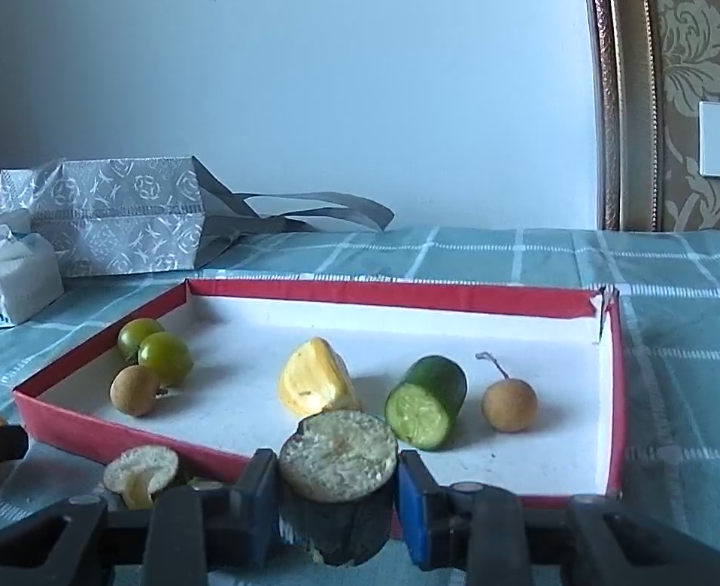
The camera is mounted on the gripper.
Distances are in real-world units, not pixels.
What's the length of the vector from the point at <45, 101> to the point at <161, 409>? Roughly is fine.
Approximately 85 centimeters.
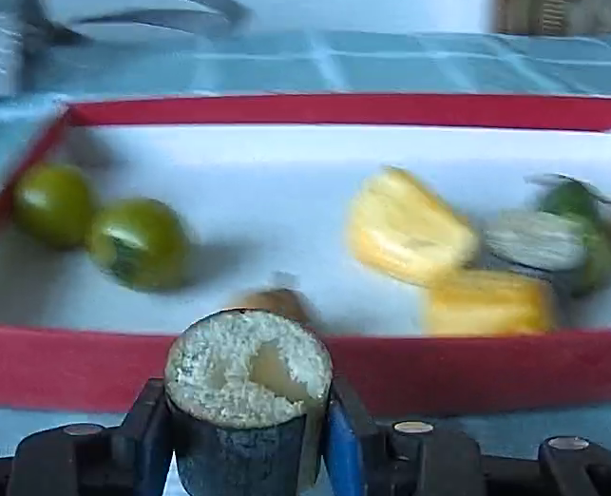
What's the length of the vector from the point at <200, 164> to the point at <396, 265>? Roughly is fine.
Approximately 13 centimeters.
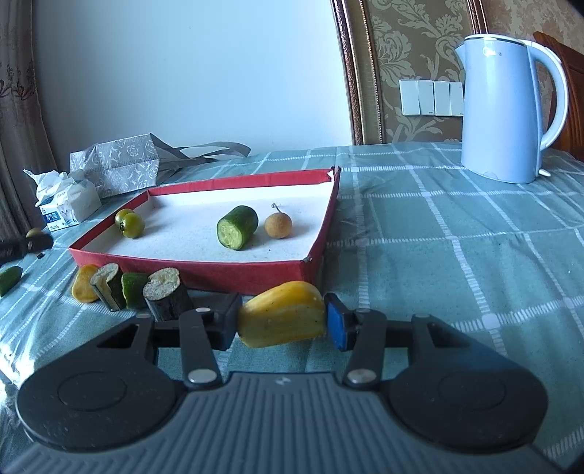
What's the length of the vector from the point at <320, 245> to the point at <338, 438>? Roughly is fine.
Approximately 17 centimeters.
